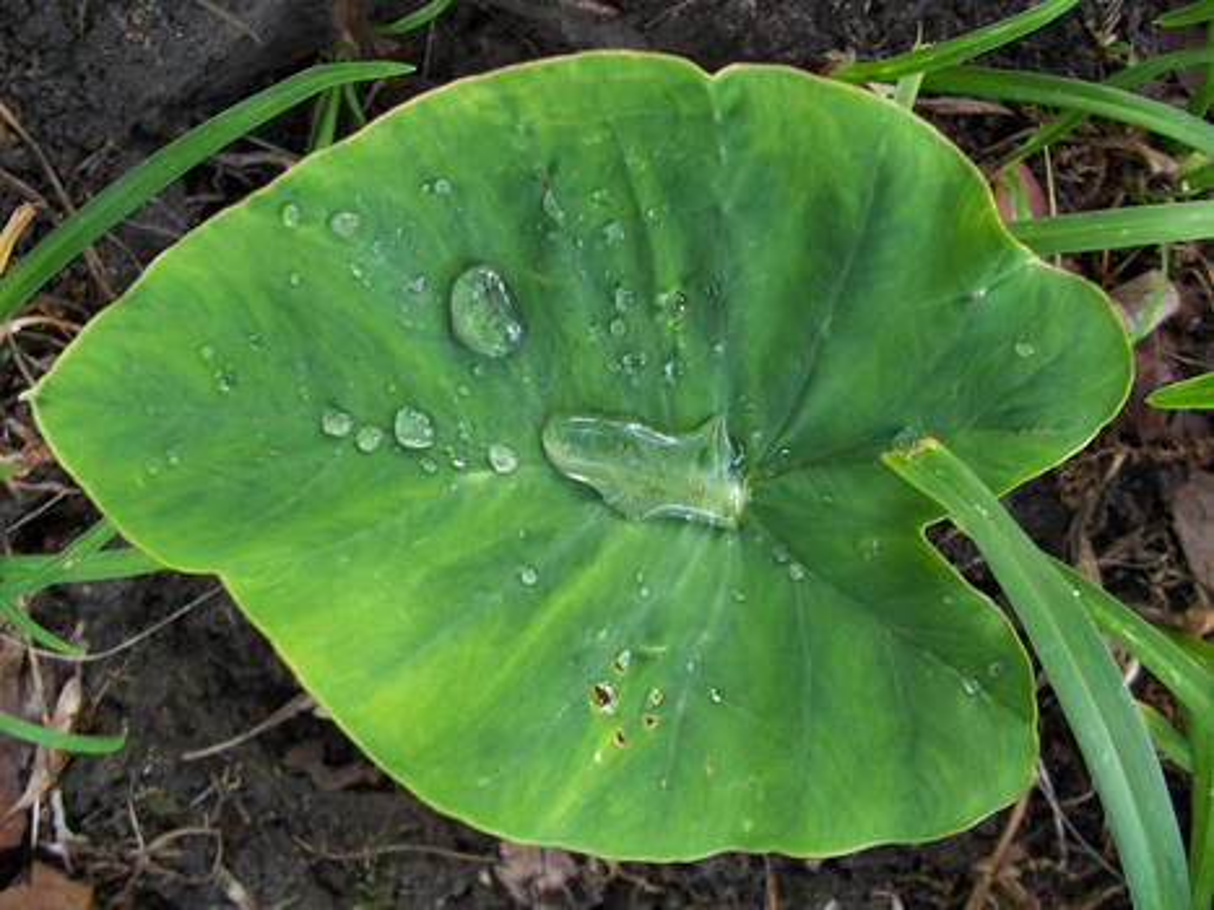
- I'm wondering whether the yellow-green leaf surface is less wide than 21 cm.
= yes
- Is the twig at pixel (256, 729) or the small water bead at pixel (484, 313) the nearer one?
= small water bead
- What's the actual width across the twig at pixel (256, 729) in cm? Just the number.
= 0.2
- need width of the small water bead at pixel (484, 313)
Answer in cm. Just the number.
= 1.1
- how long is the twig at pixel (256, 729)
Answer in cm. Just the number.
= 3.3
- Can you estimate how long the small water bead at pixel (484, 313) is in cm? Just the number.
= 1.6
